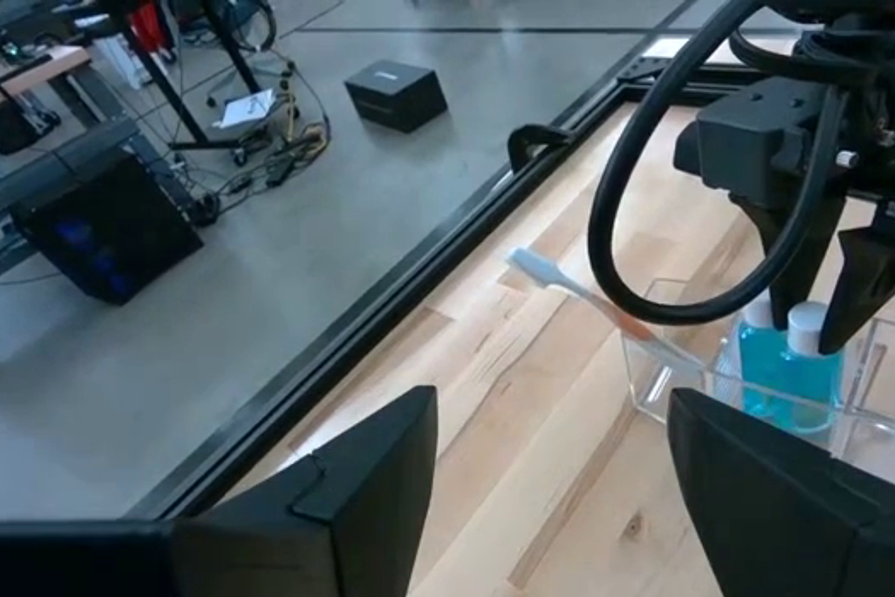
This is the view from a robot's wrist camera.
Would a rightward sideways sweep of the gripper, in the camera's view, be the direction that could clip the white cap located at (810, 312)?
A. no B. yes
B

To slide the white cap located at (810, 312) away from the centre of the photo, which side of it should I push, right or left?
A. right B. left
B

